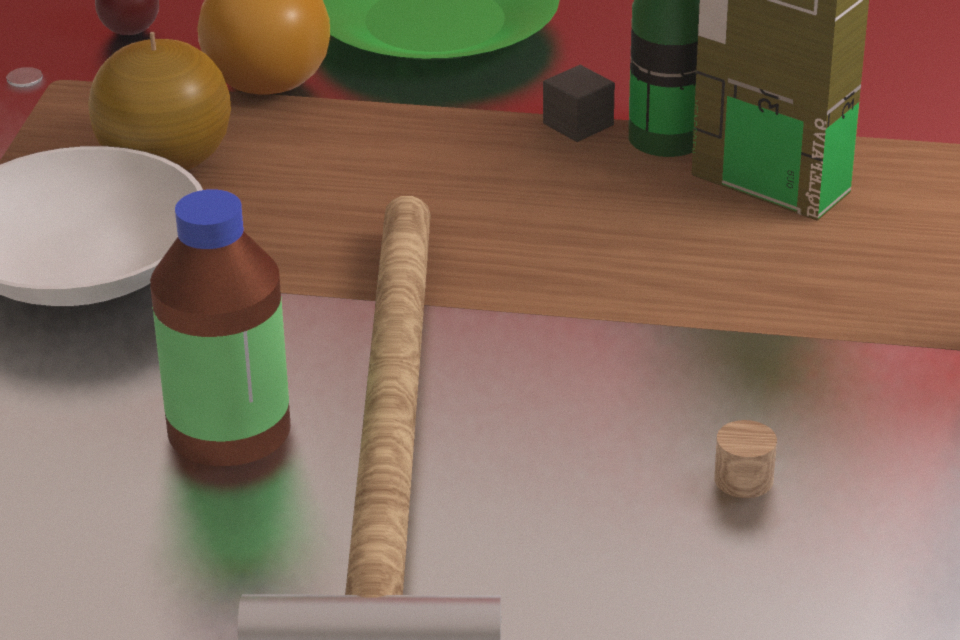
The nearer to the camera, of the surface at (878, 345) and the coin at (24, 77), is the surface at (878, 345).
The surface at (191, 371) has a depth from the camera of 1.048 metres.
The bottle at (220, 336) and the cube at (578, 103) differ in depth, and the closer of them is the bottle.
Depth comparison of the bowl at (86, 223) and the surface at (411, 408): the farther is the bowl at (86, 223).
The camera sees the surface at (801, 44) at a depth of 1.196 metres.
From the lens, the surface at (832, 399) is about 1.115 metres away.
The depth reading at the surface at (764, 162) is 1.249 metres.
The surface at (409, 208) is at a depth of 1.214 metres.
